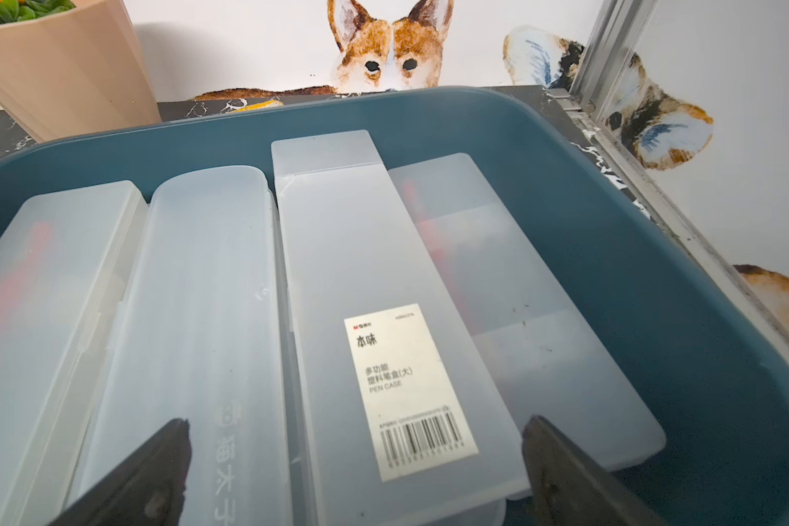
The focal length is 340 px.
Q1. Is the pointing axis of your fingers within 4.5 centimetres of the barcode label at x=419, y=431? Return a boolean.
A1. True

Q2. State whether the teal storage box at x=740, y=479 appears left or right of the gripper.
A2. Right!

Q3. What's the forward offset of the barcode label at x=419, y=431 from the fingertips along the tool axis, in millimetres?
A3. 12 millimetres along the approach axis.

